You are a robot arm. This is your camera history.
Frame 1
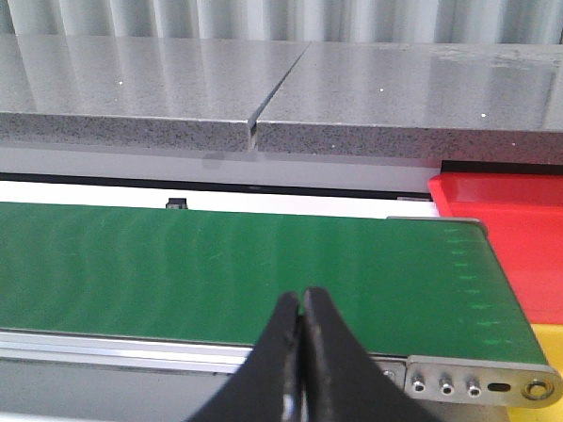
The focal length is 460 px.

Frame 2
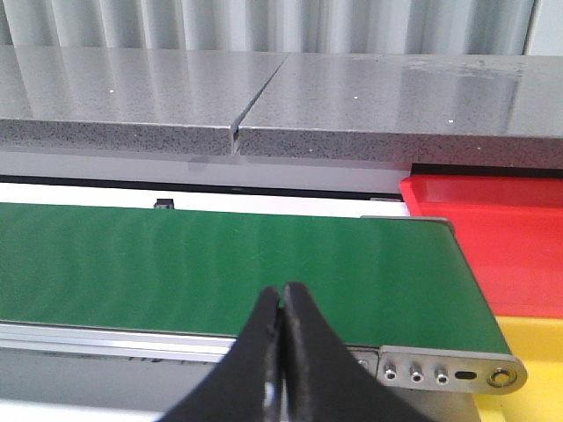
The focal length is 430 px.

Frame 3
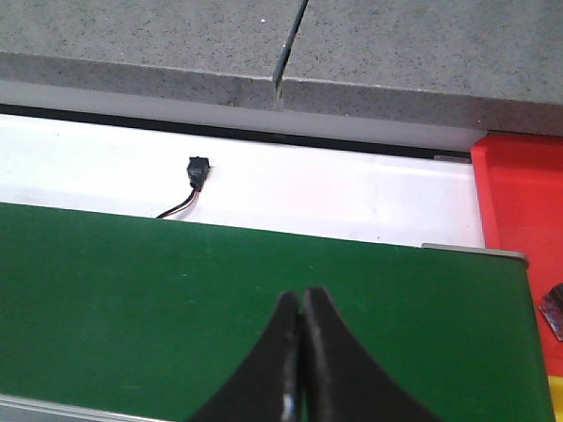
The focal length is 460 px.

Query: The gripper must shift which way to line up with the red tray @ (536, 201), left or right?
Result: right
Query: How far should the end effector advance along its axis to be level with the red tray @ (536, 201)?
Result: around 35.4cm
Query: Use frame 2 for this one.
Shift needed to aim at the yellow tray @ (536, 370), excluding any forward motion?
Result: right by 18.5cm; down by 15.9cm
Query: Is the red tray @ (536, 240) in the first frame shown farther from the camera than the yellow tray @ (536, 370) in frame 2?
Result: yep
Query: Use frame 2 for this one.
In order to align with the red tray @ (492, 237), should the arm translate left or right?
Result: right
